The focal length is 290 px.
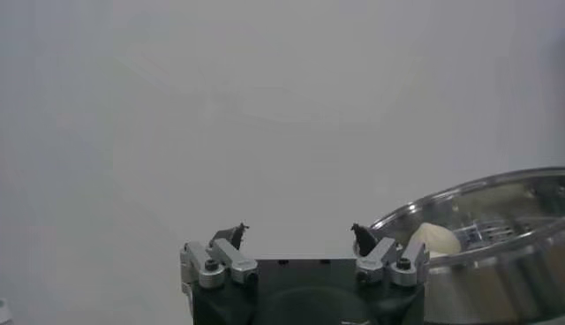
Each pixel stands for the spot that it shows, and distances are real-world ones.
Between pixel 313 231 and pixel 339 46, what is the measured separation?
1.484 feet

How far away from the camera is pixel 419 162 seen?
0.713 m

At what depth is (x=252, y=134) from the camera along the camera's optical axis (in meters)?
0.682

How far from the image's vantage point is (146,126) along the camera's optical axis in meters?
0.662

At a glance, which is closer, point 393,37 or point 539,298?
point 539,298

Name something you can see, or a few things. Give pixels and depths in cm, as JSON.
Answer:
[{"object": "steamer", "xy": [494, 255], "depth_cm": 26.2}]

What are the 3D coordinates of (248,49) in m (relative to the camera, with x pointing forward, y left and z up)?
(0.688, 0.084, 0.272)

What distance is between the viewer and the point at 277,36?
2.280 feet

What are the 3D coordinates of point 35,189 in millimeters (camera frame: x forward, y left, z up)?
(638, 551, -57)

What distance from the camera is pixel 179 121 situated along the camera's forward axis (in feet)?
2.195

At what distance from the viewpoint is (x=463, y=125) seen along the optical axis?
2.394 feet

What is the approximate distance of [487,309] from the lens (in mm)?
267

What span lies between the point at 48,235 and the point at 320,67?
2.387 feet

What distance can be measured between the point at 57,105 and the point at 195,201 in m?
0.375

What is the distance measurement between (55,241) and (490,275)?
2.615 ft

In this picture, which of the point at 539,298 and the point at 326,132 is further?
the point at 326,132

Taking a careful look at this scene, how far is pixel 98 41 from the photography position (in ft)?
2.146

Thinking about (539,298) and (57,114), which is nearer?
(539,298)
